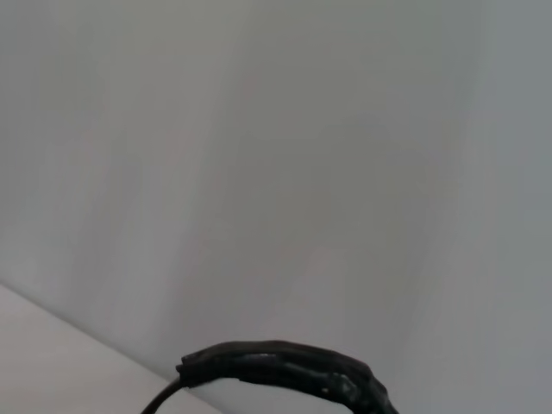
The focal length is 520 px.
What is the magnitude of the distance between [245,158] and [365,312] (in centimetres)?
20.5

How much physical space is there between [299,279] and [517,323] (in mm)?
199

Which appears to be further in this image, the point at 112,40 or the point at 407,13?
the point at 112,40

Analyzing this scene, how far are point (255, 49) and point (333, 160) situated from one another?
0.154 metres

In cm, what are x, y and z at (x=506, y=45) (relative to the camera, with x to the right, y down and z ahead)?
(18.3, -13.3, 42.8)

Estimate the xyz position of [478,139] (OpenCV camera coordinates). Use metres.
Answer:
(0.163, -0.057, 0.436)

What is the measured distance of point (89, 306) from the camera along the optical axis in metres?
0.670

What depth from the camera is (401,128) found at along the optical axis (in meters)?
0.472

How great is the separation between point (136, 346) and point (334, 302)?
10.35 inches

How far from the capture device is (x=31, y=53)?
0.747 metres

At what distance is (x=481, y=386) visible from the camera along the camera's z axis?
1.403 ft

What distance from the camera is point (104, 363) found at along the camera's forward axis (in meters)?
0.581

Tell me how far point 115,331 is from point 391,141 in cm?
40.5

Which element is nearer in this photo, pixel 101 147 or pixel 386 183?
pixel 386 183

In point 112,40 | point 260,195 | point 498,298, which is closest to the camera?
point 498,298

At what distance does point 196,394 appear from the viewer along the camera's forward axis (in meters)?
0.562

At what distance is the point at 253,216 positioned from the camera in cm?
55.1

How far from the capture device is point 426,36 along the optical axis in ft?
1.521

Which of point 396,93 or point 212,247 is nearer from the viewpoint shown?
point 396,93

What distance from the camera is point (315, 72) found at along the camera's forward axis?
0.519 meters

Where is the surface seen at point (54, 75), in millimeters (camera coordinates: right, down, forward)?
(-311, -182, 722)

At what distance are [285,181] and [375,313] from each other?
0.158m

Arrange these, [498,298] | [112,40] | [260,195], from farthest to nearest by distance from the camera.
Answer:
[112,40]
[260,195]
[498,298]
